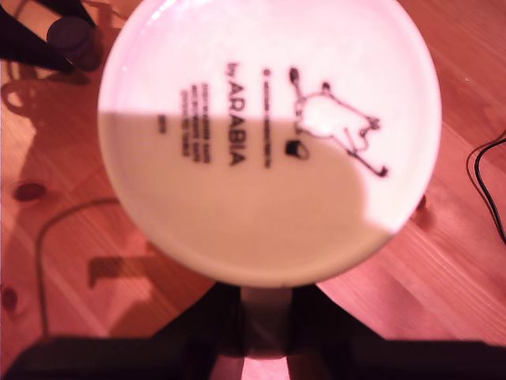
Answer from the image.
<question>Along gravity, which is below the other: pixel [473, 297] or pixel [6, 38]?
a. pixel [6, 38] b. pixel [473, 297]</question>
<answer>b</answer>
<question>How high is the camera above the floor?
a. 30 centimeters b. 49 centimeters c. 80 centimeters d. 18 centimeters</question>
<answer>a</answer>
